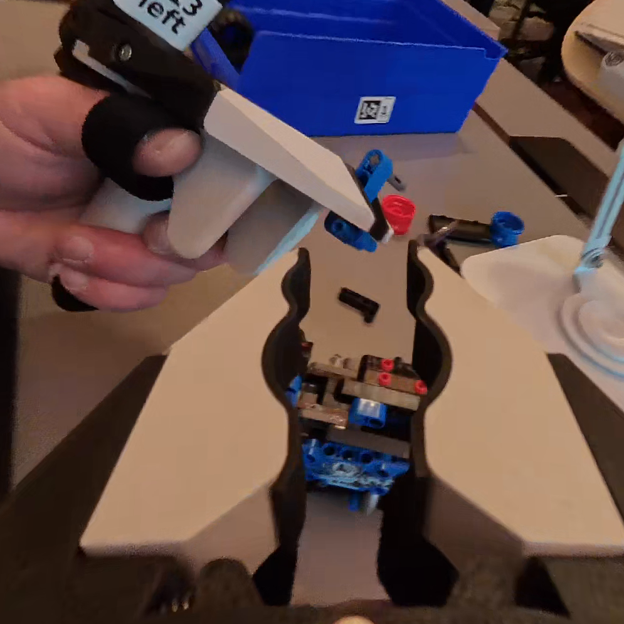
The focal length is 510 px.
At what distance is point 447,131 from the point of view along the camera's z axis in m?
0.578

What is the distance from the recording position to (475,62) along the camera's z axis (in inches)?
19.95

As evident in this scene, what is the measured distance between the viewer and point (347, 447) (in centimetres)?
22.2

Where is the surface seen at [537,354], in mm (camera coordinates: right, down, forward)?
(42, 8, 90)

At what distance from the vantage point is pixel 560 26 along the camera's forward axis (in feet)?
7.874

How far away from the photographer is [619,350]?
14.30 inches

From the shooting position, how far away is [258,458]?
75mm

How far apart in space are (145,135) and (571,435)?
0.159 meters

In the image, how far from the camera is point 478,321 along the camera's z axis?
3.91 inches

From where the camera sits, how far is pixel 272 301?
0.109 m

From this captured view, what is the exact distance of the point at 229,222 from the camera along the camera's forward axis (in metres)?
0.177

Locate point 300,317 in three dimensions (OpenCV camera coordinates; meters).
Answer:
(-0.002, 0.001, 0.121)

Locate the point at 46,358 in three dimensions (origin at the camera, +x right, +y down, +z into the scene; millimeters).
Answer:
(-145, 25, 297)
